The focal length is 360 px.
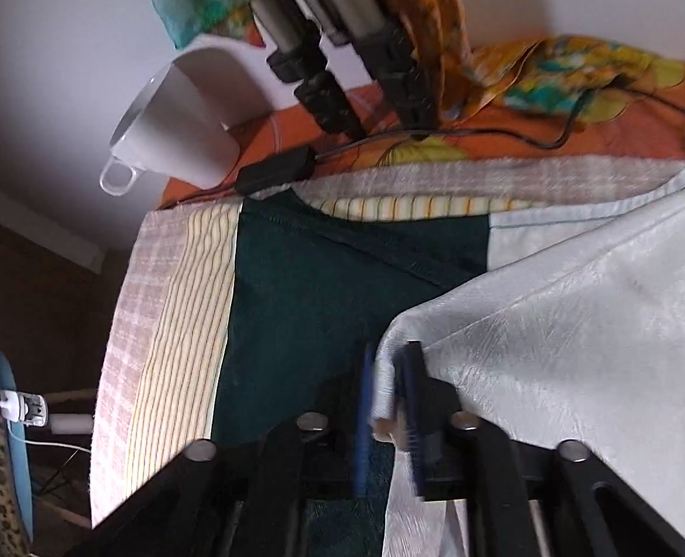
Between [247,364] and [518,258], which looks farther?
[247,364]

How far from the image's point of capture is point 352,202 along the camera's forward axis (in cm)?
18.9

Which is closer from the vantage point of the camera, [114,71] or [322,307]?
[322,307]

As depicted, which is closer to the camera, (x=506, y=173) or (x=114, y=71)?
(x=506, y=173)

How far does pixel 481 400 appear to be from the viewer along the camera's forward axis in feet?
0.39

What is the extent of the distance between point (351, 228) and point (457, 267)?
58 millimetres

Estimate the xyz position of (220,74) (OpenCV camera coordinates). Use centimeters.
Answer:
(-10.5, -16.6, 25.2)

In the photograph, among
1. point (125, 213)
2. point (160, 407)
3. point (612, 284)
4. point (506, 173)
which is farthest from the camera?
point (125, 213)

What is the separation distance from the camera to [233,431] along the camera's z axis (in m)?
0.18

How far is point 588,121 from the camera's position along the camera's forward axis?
13.5cm

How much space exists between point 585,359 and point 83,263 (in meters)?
1.64

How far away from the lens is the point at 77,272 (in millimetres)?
1228

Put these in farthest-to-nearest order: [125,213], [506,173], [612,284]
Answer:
[125,213], [506,173], [612,284]

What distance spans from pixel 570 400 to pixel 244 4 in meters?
0.20

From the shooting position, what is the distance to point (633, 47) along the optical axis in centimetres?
12.5

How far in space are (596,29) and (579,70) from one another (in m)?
0.04

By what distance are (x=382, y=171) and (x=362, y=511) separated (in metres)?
0.17

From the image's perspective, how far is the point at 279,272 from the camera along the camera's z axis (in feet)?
0.64

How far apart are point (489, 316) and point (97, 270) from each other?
5.305ft

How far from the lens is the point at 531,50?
152mm

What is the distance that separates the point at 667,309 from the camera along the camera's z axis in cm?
9.4

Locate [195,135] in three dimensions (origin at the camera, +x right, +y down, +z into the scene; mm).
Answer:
(-121, -113, 256)

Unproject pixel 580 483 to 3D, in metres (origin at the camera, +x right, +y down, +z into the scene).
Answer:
(0.046, 0.043, 0.052)
